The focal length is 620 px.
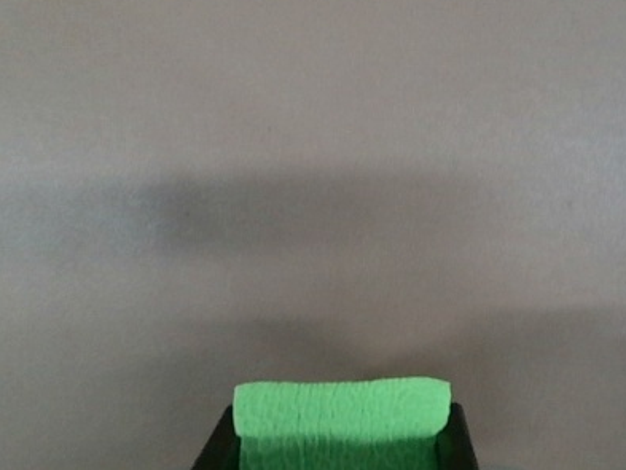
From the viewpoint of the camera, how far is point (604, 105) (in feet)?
0.711

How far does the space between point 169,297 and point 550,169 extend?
159 millimetres

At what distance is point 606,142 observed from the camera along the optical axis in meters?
0.217

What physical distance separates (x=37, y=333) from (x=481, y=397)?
0.609 ft

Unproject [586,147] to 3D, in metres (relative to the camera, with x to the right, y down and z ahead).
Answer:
(0.102, -0.033, 0.219)

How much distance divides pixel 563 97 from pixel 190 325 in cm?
17.2

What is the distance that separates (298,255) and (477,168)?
0.078m

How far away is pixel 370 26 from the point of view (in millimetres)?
235

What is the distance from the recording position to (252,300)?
253 millimetres

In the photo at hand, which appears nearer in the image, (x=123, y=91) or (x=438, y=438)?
(x=438, y=438)

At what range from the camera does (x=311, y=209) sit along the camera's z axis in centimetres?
24.5

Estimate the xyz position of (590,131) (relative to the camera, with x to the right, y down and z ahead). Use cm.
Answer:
(10.3, -3.9, 21.8)

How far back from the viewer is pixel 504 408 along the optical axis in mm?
232

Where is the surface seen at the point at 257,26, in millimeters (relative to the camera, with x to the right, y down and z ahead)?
(-22, -83, 245)

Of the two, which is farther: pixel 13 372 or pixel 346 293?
pixel 13 372

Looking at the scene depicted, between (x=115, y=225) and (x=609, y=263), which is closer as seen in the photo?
(x=609, y=263)

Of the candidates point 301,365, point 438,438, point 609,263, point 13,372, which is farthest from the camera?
point 13,372

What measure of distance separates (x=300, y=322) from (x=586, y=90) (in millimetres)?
142

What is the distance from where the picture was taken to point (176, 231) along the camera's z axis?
258 millimetres

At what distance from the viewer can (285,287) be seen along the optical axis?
24.9 centimetres

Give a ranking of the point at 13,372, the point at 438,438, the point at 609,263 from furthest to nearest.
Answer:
the point at 13,372 → the point at 609,263 → the point at 438,438

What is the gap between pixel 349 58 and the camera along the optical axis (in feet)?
0.779

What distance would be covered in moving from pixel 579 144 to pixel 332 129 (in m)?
0.094
